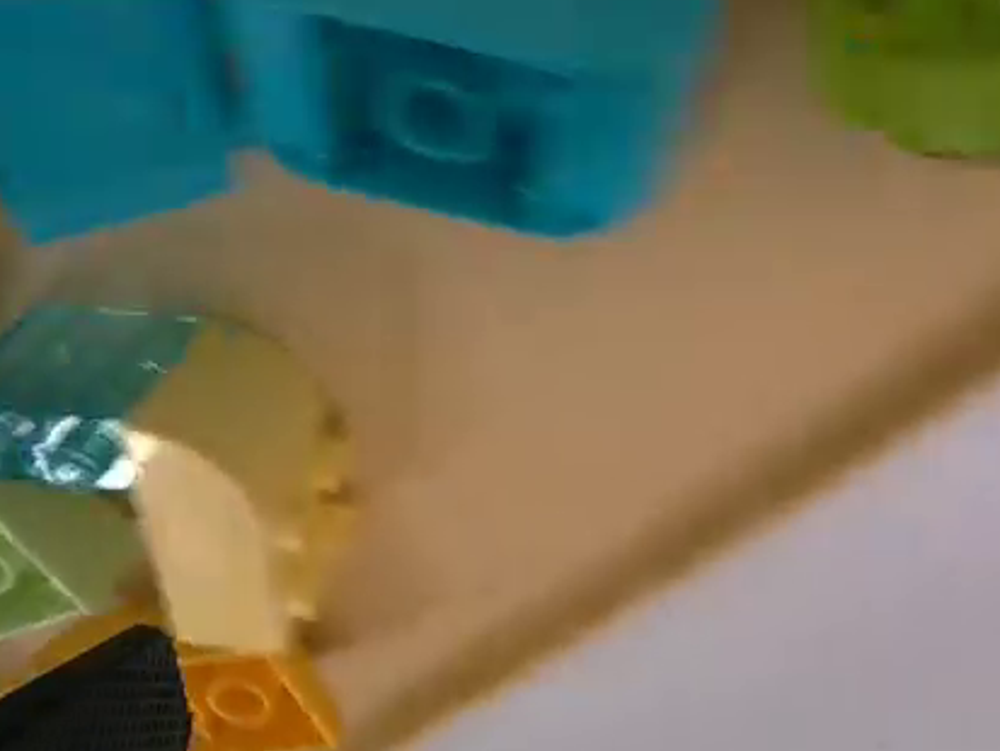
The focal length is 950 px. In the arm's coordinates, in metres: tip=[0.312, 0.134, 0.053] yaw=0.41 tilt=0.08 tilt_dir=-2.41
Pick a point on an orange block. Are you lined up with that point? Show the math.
Orange block: at (255, 711)
Where the gripper would land: (669, 330)
Error right in the image ≈ -0.082 m
Error up in the image ≈ -0.081 m
Image right, in the arm's axes = (cos(yaw), sin(yaw)) = (cos(0.41), sin(0.41)) = (0.917, 0.399)
Image up, in the arm's axes = (-sin(yaw), cos(yaw)) = (-0.399, 0.917)
Move = error right · image right + error up · image up = -0.082 · (0.917, 0.399) + (-0.081) · (-0.399, 0.917) = (-0.043, -0.107) m
Goal = tip + move = (0.312, 0.134) + (-0.043, -0.107) = (0.269, 0.027) m
Length of the move = √((-0.043)² + (-0.107)²) = 0.115 m
Lined up (within 0.02 m)? 0.115 ≥ 0.02, so no
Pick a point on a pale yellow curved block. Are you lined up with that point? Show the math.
Pale yellow curved block: at (228, 473)
Where the gripper would land: (669, 330)
Error right in the image ≈ -0.066 m
Error up in the image ≈ -0.012 m
Image right, in the arm's axes = (cos(yaw), sin(yaw)) = (cos(0.41), sin(0.41)) = (0.917, 0.399)
Image up, in the arm's axes = (-sin(yaw), cos(yaw)) = (-0.399, 0.917)
Move = error right · image right + error up · image up = -0.066 · (0.917, 0.399) + (-0.012) · (-0.399, 0.917) = (-0.056, -0.037) m
Goal = tip + move = (0.312, 0.134) + (-0.056, -0.037) = (0.256, 0.097) m
Length of the move = √((-0.056)² + (-0.037)²) = 0.067 m
Lined up (within 0.02 m)? 0.067 ≥ 0.02, so no
